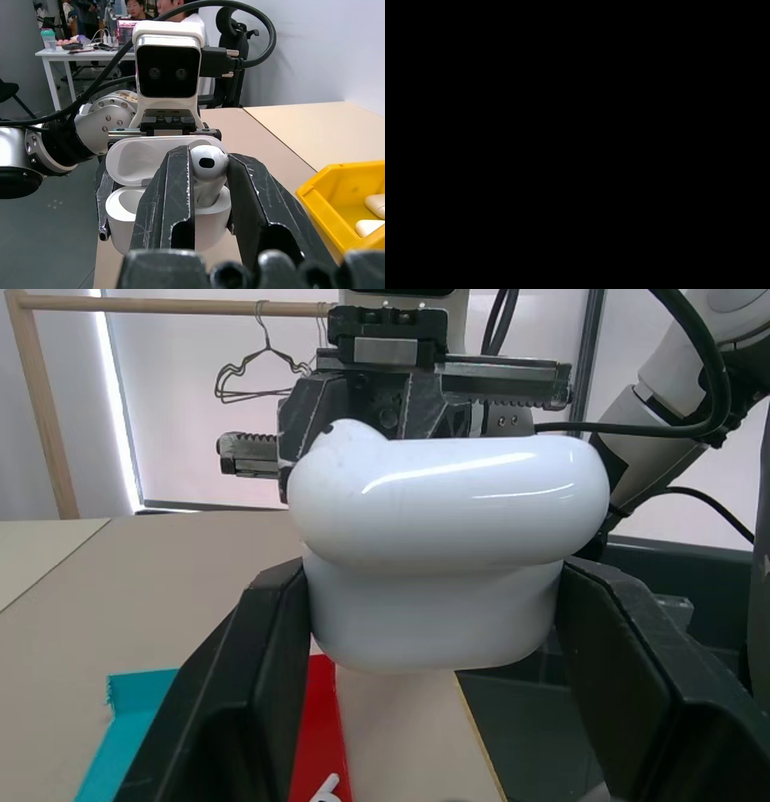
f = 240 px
Q1. How far away from the viewer does the point at (52, 119) sit?
1. 49.4 cm
2. 102.3 cm
3. 23.9 cm
4. 11.5 cm
A1. 3

Q2. Identify whichever of the point at (206, 190) and the point at (335, 180) lies farther from the camera.
1. the point at (335, 180)
2. the point at (206, 190)
A2. 1

Q3. I'd like to know which is nearer the camera: the point at (351, 100) or the point at (374, 187).
1. the point at (374, 187)
2. the point at (351, 100)
A3. 1

Q4. Work out how far the point at (383, 217) is from the camera's viewpoint.
1. 17.3 cm
2. 33.4 cm
A4. 2

